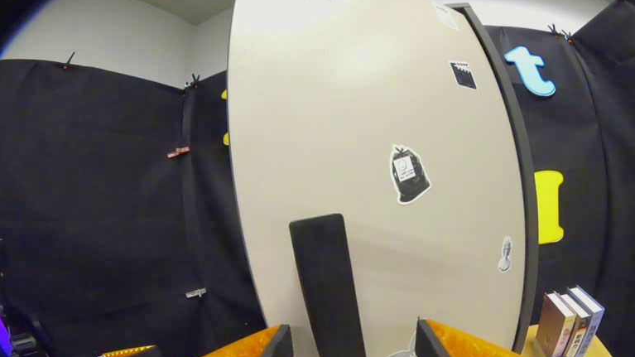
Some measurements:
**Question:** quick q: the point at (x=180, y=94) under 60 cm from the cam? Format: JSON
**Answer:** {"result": false}

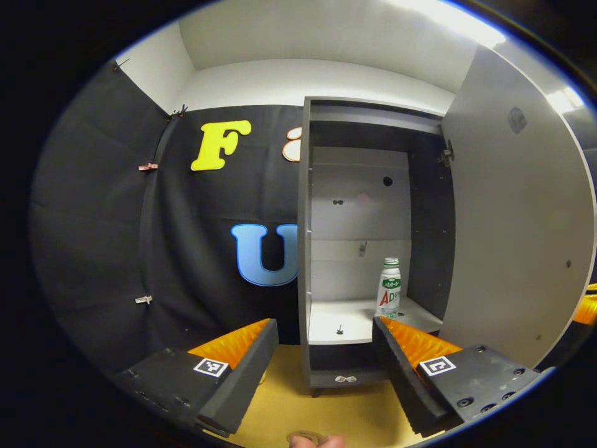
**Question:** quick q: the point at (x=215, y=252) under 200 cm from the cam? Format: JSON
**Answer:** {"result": true}

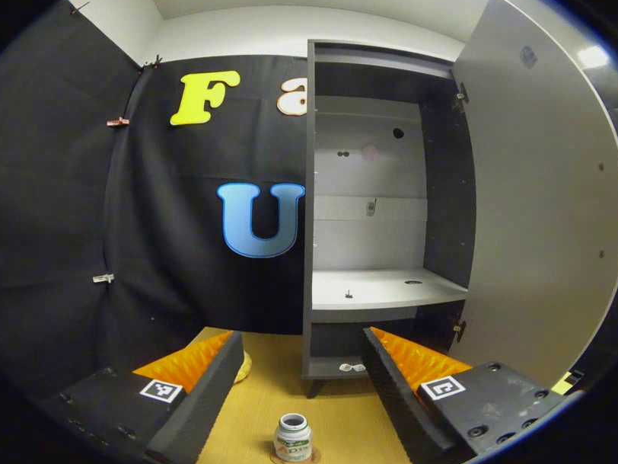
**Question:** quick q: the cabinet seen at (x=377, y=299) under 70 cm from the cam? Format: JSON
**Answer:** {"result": true}

